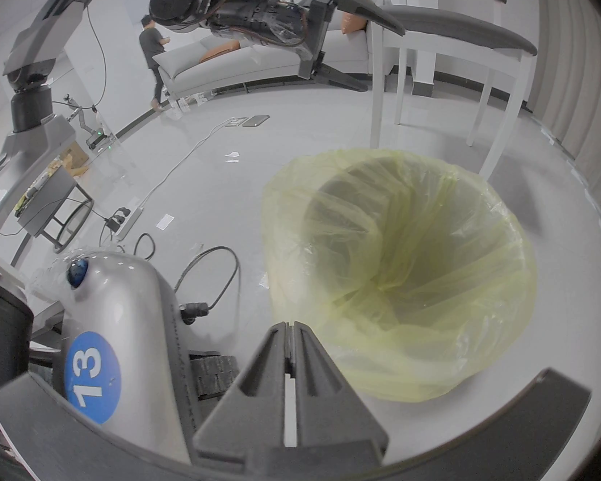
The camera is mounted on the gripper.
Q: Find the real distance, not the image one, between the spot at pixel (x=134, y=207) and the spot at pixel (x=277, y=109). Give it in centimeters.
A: roughly 96.4 cm
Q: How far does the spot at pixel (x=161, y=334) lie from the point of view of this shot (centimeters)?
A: Roughly 14.8 cm.
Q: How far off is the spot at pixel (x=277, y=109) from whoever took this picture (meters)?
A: The spot at pixel (x=277, y=109) sits about 0.997 m away.
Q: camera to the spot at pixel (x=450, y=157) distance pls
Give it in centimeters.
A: Roughly 54.7 cm.
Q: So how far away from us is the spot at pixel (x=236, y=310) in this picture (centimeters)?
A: Roughly 37.3 cm.
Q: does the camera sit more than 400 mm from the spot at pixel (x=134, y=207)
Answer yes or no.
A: yes
